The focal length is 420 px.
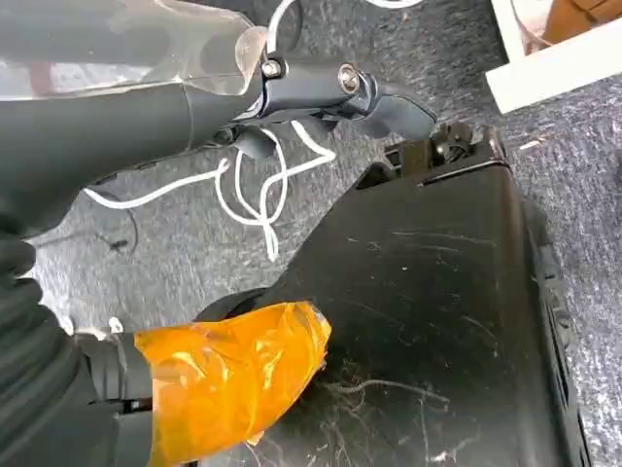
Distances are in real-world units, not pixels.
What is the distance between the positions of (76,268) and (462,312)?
4.214 ft

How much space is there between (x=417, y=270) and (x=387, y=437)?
0.06 metres

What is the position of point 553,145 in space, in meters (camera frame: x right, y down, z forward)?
(0.356, -0.129, 0.594)

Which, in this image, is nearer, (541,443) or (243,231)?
(541,443)

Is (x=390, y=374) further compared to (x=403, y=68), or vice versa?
(x=403, y=68)

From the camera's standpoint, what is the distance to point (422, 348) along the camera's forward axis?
10.8 centimetres

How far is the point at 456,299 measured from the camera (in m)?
0.12

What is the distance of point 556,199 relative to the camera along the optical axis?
596mm

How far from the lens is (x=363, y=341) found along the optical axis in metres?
0.12

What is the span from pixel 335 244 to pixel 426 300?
0.07m

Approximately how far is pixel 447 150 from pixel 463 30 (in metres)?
0.50

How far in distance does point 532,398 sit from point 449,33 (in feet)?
2.27

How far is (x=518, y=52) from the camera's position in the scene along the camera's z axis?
19.41 inches

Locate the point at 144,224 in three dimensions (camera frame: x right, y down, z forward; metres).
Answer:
(-0.407, -0.022, 1.033)

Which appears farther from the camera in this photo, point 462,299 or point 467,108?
point 467,108

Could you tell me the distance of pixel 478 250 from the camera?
0.13 meters

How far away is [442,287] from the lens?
4.81 inches

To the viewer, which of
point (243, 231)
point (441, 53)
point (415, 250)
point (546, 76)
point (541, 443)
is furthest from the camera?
point (243, 231)

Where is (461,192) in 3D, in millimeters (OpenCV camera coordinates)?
(63, -17, 173)

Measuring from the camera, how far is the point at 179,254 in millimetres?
979

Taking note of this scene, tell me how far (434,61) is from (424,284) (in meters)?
0.64

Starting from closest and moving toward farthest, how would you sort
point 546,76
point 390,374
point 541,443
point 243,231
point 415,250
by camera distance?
1. point 541,443
2. point 390,374
3. point 415,250
4. point 546,76
5. point 243,231

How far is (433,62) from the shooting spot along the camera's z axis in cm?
67.2
